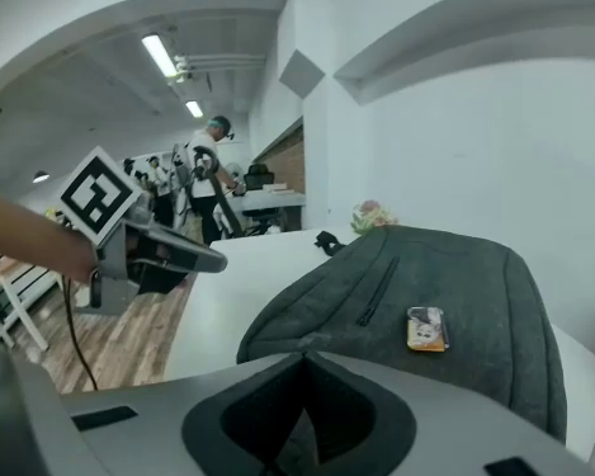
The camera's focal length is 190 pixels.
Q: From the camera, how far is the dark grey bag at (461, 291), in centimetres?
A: About 19.6 centimetres.
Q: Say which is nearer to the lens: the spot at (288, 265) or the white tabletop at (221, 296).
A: The white tabletop at (221, 296).
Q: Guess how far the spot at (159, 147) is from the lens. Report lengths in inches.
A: About 171.9 inches.
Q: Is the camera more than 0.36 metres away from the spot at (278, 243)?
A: Yes.
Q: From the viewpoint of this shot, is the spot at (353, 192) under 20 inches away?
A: No.
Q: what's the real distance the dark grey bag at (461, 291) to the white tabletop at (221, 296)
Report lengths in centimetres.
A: About 38.2 centimetres.
